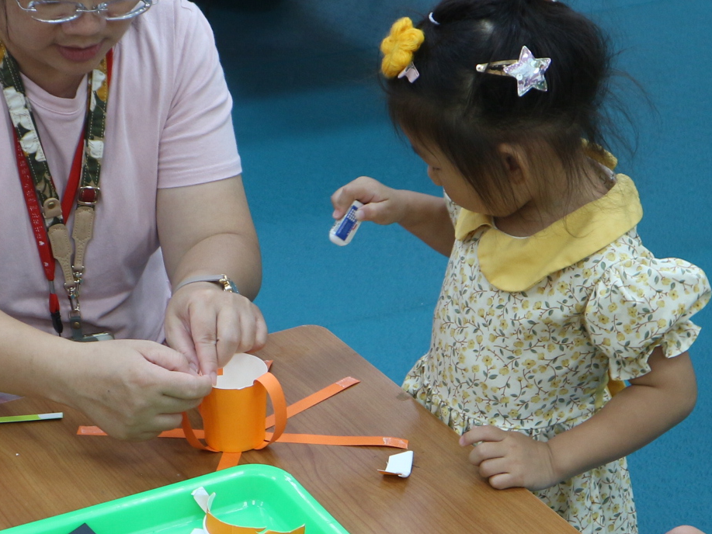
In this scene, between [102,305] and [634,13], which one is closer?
[102,305]

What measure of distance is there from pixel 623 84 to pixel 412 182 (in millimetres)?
624

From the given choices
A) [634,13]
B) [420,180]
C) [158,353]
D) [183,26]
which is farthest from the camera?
[634,13]

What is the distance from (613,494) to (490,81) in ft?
1.98

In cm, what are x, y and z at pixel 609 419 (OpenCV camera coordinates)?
(28, 17, 163)

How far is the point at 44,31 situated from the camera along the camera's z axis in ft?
5.22

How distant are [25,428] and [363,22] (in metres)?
2.86

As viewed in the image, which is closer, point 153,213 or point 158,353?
point 158,353

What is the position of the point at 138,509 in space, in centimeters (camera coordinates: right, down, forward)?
(-21, 24, 139)

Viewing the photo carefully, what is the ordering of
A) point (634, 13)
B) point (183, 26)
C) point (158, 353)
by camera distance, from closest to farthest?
point (158, 353), point (183, 26), point (634, 13)

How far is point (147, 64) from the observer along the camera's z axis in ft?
5.82

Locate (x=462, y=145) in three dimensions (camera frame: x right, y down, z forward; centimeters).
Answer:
(12, -13, 162)

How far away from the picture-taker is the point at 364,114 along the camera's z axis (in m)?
3.73

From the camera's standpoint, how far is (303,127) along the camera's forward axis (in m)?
3.64

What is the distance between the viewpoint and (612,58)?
1686 millimetres

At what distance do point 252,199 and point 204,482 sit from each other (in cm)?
194

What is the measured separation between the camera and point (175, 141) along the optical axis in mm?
1811

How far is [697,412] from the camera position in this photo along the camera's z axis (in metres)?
2.63

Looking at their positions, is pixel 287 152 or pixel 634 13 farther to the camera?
pixel 634 13

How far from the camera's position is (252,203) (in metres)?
3.28

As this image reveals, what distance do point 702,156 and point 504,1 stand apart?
203 cm

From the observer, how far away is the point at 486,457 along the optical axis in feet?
4.89

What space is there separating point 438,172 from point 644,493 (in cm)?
96
